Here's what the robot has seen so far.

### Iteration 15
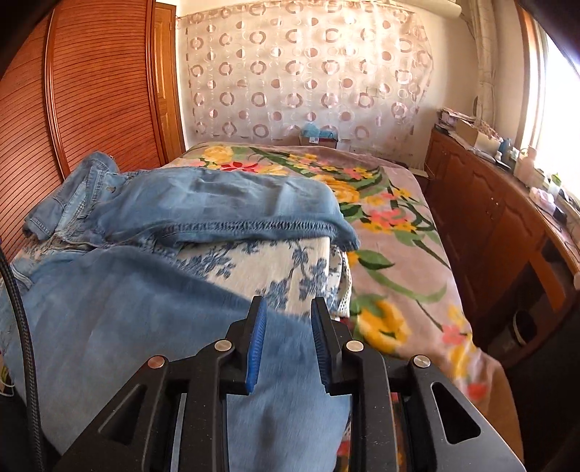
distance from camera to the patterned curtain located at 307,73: 1.40 m
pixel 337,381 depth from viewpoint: 0.07 m

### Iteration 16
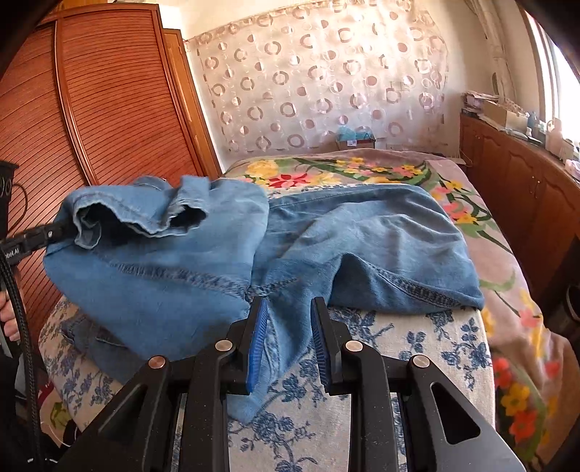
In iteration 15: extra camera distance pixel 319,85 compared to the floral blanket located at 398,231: 0.78 m
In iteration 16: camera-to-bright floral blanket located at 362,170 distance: 1.07 m
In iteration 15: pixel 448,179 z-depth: 1.24 m
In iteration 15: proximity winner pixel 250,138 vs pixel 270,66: Pixel 270,66
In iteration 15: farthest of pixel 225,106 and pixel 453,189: Pixel 225,106
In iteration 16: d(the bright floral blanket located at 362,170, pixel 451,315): 1.05 m
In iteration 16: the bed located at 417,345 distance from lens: 0.15 m
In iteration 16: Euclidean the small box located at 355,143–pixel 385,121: 0.35 m
